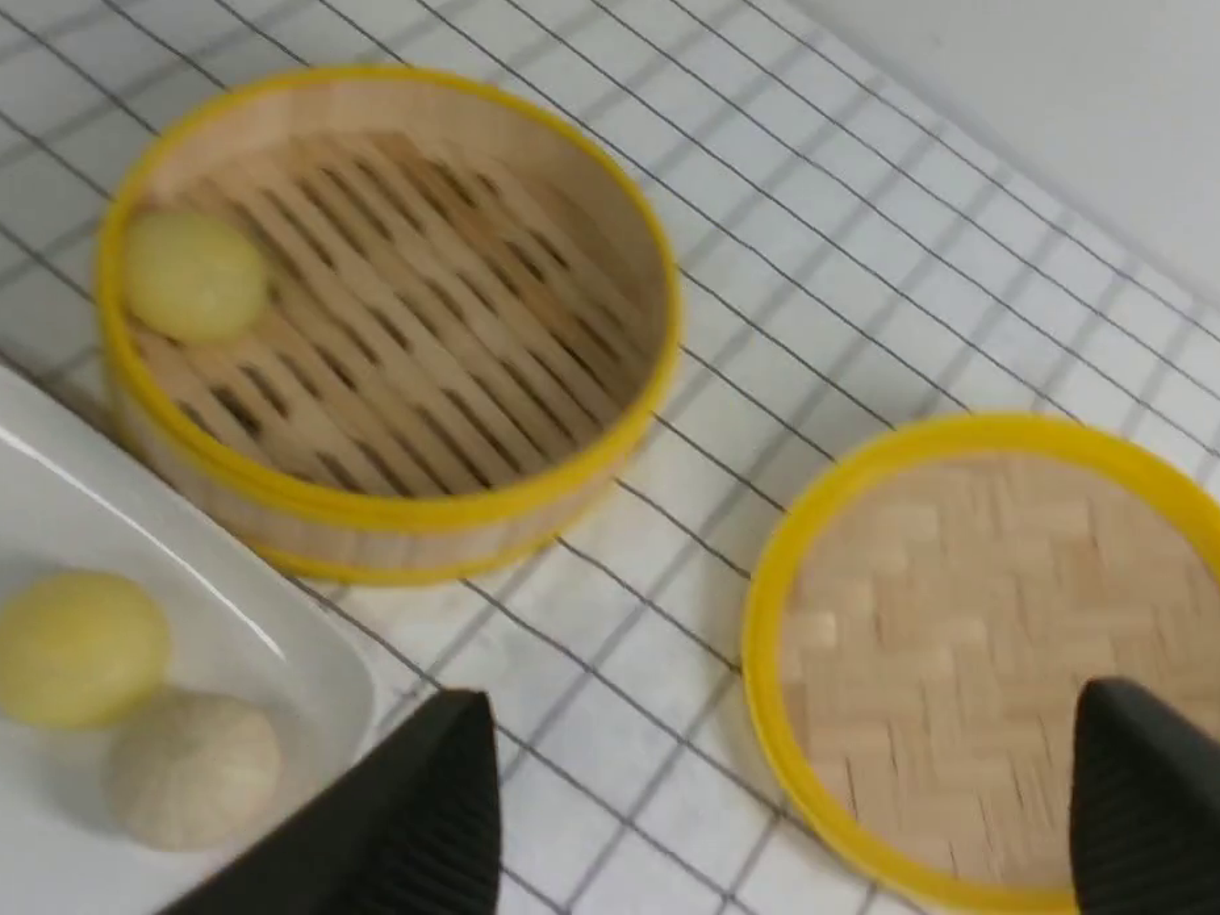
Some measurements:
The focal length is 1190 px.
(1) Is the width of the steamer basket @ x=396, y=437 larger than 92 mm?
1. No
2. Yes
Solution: 2. Yes
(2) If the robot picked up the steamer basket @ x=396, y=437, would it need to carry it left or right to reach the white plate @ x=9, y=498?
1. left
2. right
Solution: 1. left
